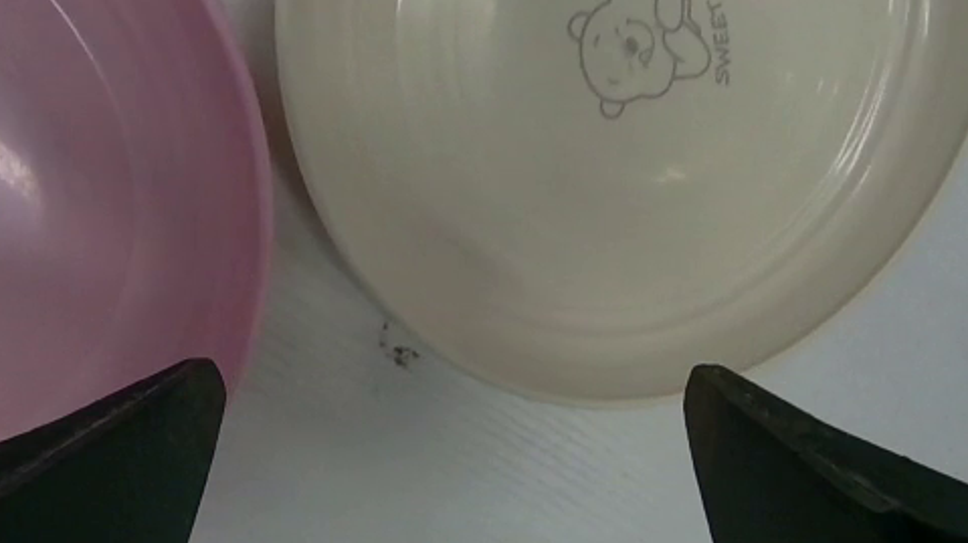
1. Poking the cream plate located at <653, 69> so it moves away from the image's vertical centre line: right or left side?
Left.
2. Splitting the image down the middle, would the left piece hold more or less of the cream plate located at <653, 69> than the right piece?
Less.
3. Which of the image's two halves, left or right, should you print if you want the part of the pink plate located at <7, 148> in the print?
Left.
